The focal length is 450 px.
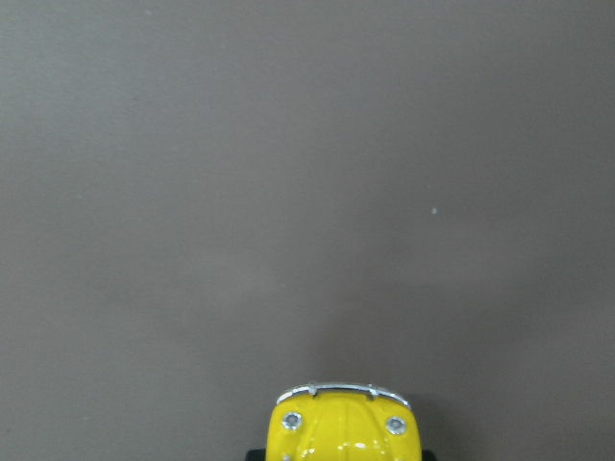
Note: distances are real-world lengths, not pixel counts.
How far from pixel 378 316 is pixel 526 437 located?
0.074m

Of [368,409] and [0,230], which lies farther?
[0,230]

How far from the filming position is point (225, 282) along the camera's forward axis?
0.574ft

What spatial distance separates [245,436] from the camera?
0.580 feet

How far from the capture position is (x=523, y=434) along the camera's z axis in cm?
17.2

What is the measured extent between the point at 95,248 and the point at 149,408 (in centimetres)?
6.7

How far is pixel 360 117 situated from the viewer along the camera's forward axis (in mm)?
171

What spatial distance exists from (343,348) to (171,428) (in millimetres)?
76

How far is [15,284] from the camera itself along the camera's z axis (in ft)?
0.585

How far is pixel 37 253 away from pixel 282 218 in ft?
0.324

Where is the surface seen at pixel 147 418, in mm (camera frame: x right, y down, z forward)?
(-64, 74, 178)

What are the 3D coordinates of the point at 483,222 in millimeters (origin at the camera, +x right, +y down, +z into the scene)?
(67, -4, 170)

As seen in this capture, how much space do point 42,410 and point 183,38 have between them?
159 mm

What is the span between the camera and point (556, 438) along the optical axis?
17.1cm

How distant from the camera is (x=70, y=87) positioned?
17.5 centimetres

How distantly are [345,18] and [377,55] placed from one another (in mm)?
18

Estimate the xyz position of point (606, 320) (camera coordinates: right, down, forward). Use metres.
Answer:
(0.114, 0.034, 0.169)

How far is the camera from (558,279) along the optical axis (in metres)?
0.170

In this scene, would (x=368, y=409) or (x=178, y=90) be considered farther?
(x=178, y=90)

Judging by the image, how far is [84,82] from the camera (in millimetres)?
175
